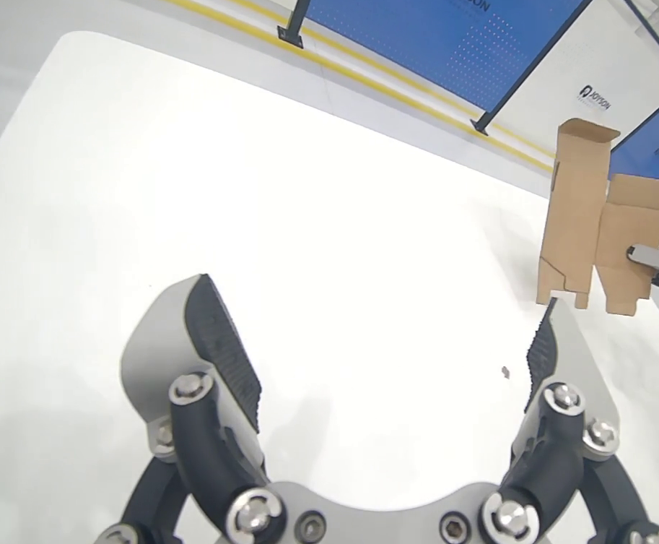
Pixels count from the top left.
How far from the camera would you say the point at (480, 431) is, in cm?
27.1 centimeters
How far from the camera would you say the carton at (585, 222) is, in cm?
38.0 centimeters
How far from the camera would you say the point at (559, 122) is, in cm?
251.5 centimeters
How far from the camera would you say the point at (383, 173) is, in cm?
42.2 centimeters
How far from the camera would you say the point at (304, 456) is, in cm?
20.9 centimeters
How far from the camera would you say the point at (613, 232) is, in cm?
37.5 centimeters
